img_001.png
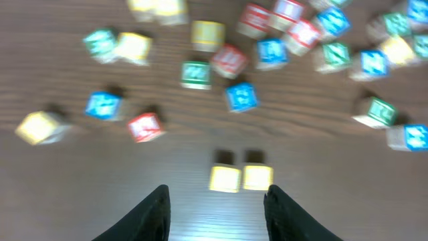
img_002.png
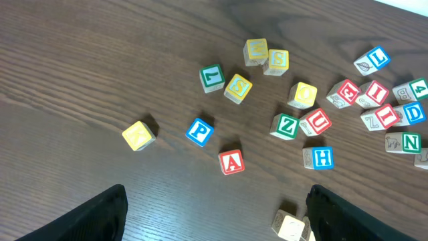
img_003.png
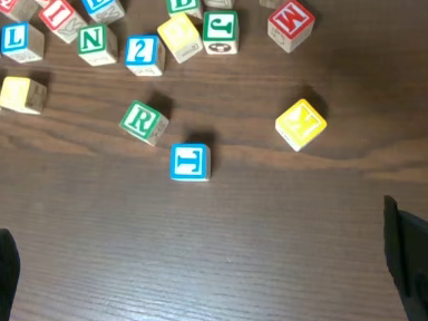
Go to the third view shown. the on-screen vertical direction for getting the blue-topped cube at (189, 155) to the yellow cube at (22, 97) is up
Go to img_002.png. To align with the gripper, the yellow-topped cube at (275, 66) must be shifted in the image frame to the left.
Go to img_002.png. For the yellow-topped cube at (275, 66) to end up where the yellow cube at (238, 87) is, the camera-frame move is 57 millimetres to the left, 33 millimetres down and 9 millimetres back.
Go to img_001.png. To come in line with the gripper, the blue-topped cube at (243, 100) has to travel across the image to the left.
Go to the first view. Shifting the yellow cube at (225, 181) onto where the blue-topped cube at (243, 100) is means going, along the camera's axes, 24 millimetres to the right, 102 millimetres up and 6 millimetres forward.
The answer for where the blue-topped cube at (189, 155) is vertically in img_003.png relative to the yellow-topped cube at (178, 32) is down.
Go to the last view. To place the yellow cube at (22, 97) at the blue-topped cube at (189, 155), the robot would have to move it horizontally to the right in the image.
